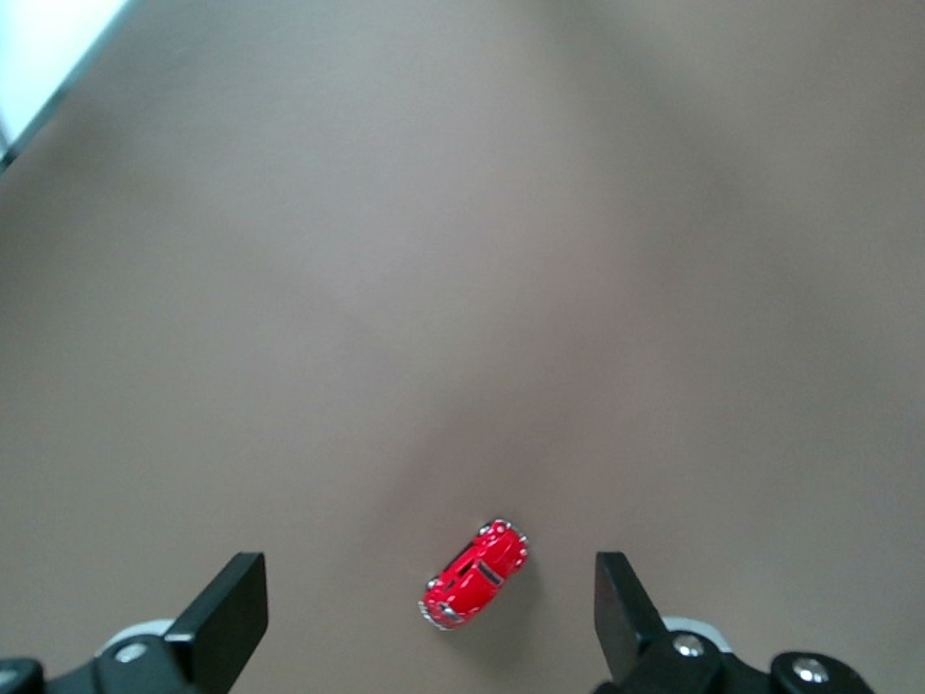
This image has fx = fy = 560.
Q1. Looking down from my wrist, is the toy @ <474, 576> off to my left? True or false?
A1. false

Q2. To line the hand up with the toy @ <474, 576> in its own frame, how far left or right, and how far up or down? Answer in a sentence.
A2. To center the toy @ <474, 576> on the tool axis, the gripper moves 1.7 cm to the right and 16.3 cm down.

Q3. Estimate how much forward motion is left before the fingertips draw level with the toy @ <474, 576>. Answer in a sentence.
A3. In the pointing direction, the distance still to close between the jaws and the toy @ <474, 576> is 31.7 cm.

